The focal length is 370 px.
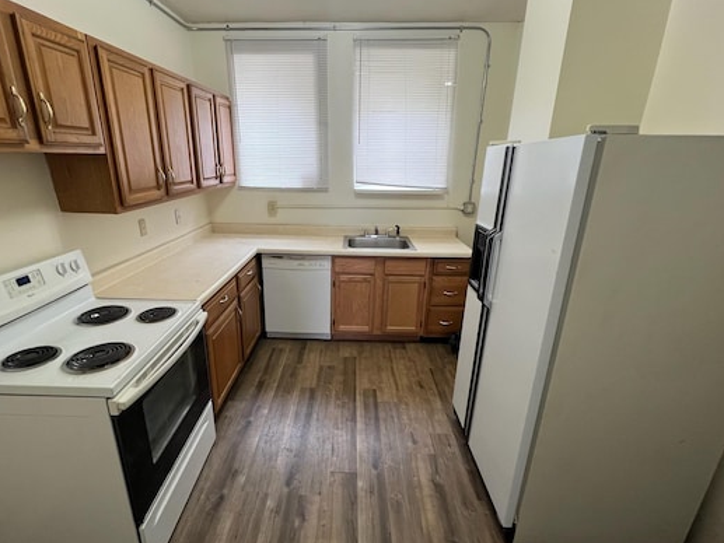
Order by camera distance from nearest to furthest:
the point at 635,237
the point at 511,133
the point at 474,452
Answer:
the point at 635,237, the point at 474,452, the point at 511,133

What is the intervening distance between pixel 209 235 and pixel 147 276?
1234mm

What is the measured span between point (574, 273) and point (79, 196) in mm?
2108

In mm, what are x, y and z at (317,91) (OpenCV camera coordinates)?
(-401, -1555, 3213)

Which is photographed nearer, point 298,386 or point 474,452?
point 474,452

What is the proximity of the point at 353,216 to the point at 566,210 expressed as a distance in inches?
95.4

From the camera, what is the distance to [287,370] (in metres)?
2.82

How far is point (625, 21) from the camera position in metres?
1.78

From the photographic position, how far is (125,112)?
5.66 ft

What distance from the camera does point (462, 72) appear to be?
3.21 metres

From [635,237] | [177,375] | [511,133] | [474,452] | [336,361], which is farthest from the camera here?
[336,361]

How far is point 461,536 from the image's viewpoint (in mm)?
1639

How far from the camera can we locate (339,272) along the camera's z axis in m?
3.06

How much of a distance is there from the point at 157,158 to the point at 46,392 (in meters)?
1.38

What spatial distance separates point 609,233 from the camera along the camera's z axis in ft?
4.03

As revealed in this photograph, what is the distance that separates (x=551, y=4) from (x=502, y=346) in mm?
1734

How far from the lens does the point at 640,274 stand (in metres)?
1.27

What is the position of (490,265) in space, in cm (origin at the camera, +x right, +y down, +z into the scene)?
(60, -3, 180)

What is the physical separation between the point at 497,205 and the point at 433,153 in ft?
5.80

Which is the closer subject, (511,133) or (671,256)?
(671,256)

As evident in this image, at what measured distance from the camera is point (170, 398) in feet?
5.00

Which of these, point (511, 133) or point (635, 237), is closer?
point (635, 237)

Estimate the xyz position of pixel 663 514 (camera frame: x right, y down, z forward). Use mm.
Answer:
(1192, 971, 1555)
